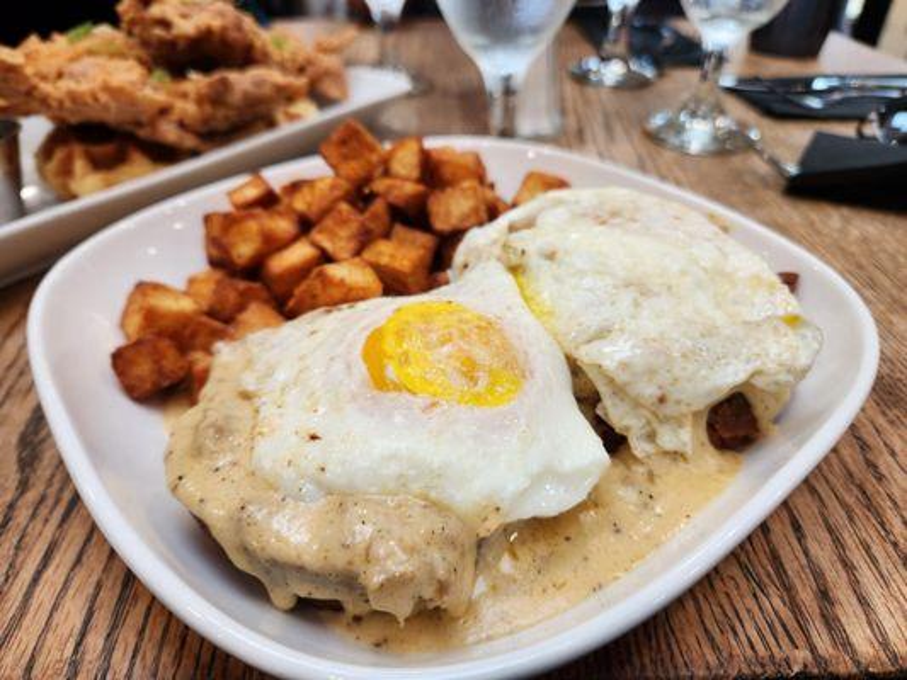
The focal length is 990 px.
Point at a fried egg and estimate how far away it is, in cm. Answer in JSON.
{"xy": [422, 405], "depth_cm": 24.0}
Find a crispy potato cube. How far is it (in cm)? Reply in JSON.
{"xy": [334, 286], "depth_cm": 30.6}
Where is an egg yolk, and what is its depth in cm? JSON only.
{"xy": [444, 356], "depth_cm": 24.8}
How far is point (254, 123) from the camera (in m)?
0.440
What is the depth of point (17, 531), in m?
0.255
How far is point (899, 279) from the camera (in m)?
0.360
